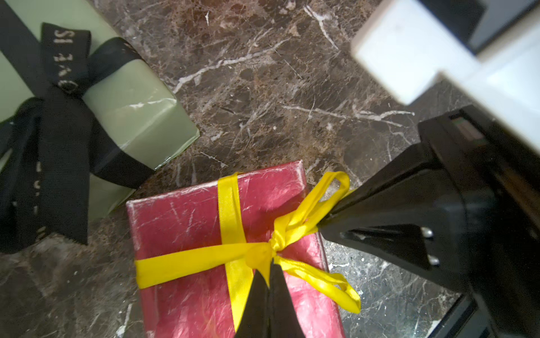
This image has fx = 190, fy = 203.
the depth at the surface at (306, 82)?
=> roughly 23.7cm
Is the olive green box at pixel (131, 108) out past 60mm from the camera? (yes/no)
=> yes
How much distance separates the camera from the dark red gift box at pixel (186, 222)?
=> roughly 13.2cm
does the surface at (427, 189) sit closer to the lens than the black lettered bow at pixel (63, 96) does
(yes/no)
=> yes
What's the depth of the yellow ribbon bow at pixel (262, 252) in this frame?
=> roughly 12.6cm
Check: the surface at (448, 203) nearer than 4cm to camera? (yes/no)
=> no
